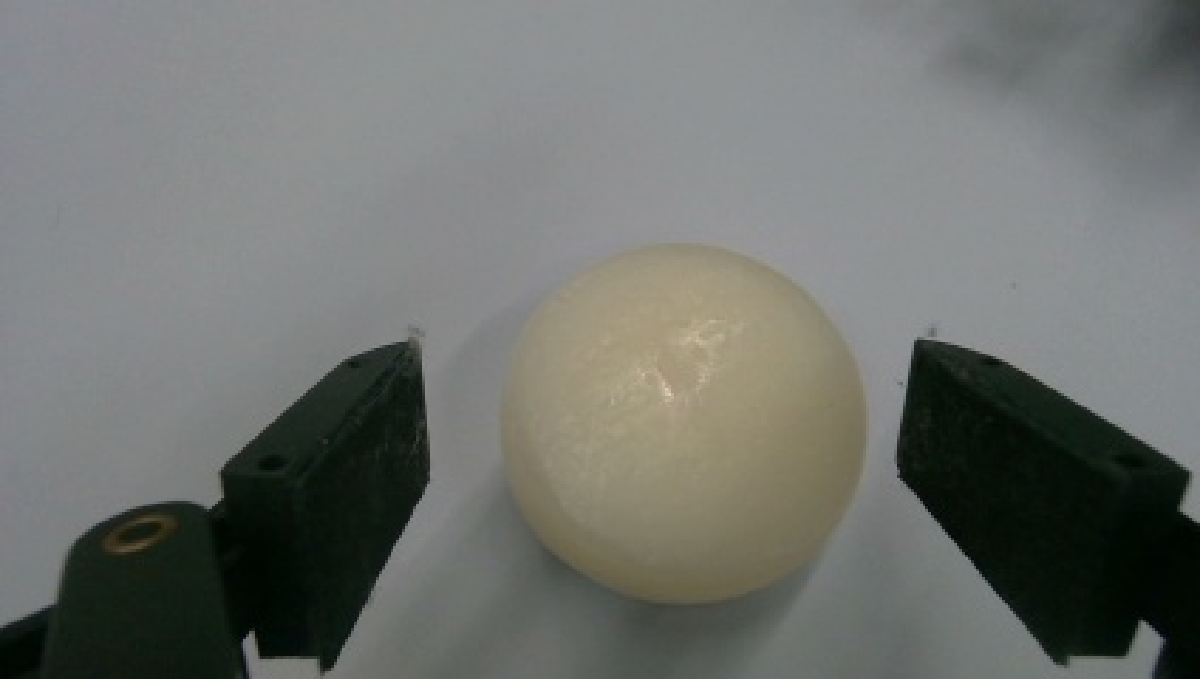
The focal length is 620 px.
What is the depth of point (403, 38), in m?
0.198
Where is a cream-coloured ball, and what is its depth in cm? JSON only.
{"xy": [686, 411], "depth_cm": 10.3}
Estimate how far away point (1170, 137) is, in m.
0.180
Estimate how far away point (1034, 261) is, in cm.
16.1
